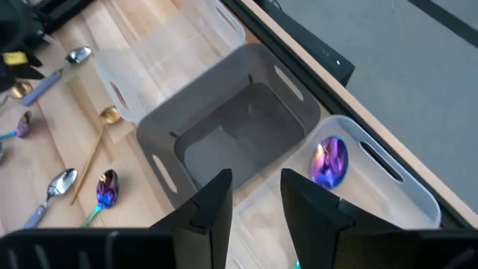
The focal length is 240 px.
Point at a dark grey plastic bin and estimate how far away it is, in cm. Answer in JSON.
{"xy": [236, 119], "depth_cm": 36.6}
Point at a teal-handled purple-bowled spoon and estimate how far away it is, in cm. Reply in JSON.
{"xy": [22, 130], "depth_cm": 43.2}
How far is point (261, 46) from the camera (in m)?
0.301
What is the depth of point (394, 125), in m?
1.099
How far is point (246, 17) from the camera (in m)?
0.395
